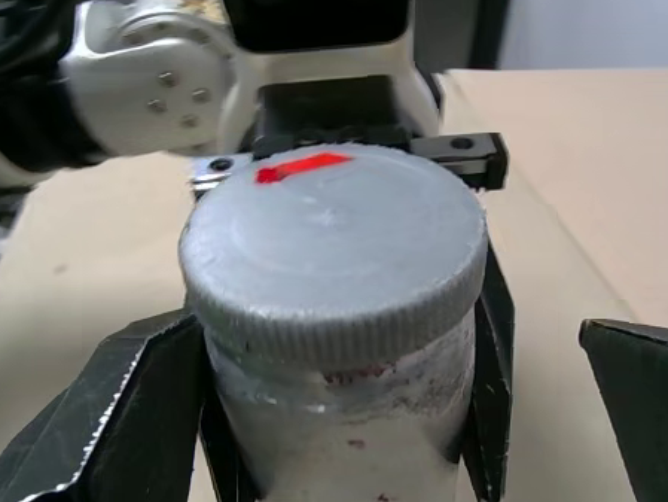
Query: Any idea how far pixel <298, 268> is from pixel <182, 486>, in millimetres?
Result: 34 mm
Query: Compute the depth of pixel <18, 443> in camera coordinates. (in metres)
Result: Approximately 0.06 m.
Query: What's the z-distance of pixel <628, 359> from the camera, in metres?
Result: Looks like 0.09 m.
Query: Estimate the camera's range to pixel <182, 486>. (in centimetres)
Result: That's 8 cm.
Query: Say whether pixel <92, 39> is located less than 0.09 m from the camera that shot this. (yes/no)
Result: No
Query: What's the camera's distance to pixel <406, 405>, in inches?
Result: Roughly 3 in.
